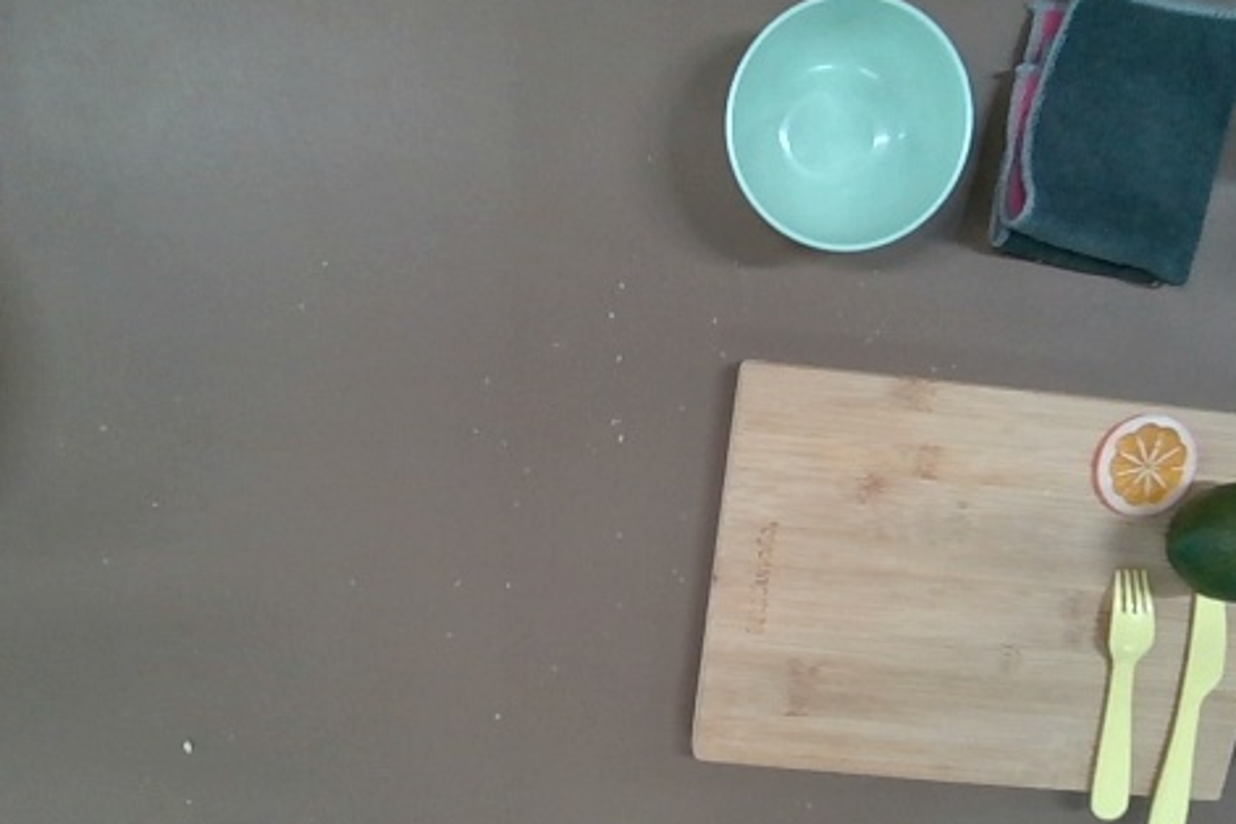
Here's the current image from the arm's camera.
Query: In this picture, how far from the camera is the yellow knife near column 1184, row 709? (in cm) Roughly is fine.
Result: The camera is 60 cm from the yellow knife near column 1184, row 709.
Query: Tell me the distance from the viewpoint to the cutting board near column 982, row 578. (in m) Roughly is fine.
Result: Roughly 0.58 m from the viewpoint.
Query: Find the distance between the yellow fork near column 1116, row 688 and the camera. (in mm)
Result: 596 mm or so.
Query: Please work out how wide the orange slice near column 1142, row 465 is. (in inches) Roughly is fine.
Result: Just about 2 in.
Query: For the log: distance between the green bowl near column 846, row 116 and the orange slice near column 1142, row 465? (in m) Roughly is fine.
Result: About 0.25 m.
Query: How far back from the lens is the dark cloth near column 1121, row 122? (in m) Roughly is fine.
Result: The depth is 0.52 m.
